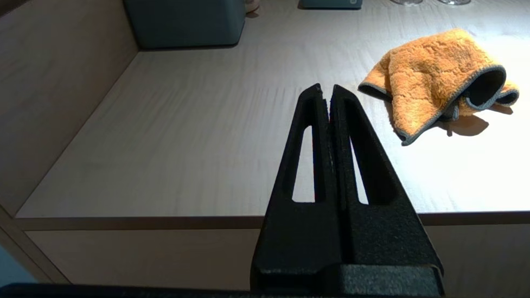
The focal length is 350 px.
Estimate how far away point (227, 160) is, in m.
0.371
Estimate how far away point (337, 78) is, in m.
0.481
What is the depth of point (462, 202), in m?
0.318
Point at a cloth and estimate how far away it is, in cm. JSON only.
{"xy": [438, 76], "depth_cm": 38.0}
